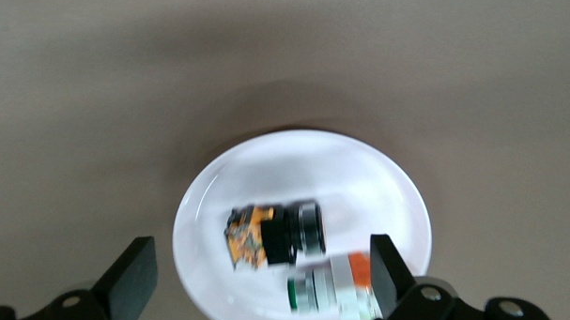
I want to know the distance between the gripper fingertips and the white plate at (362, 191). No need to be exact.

around 121 mm

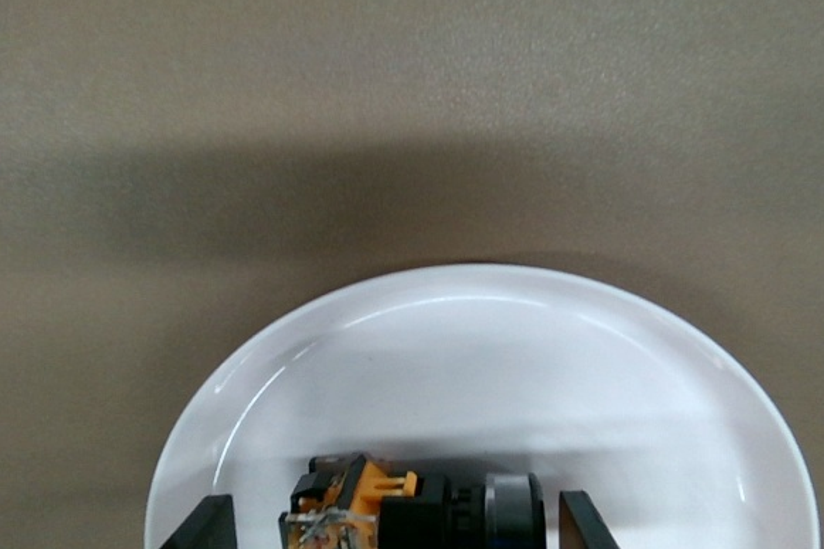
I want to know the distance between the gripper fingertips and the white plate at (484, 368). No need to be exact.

around 50 mm

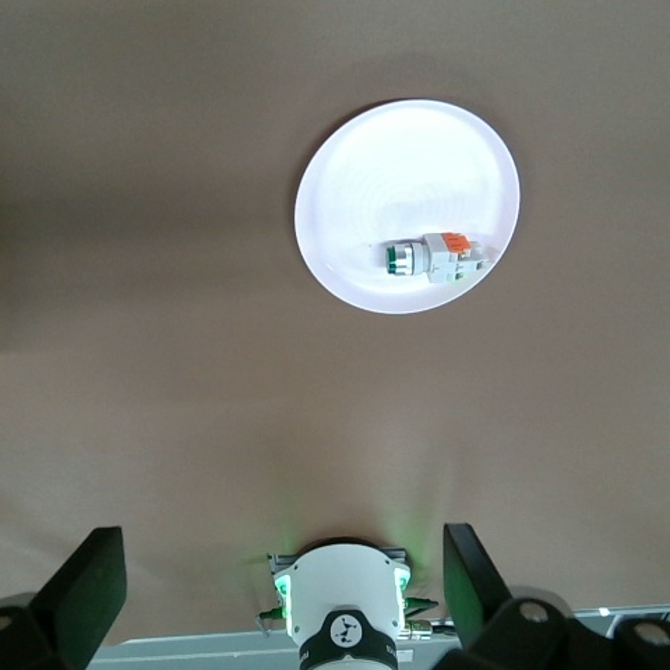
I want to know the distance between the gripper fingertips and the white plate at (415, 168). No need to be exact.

around 347 mm

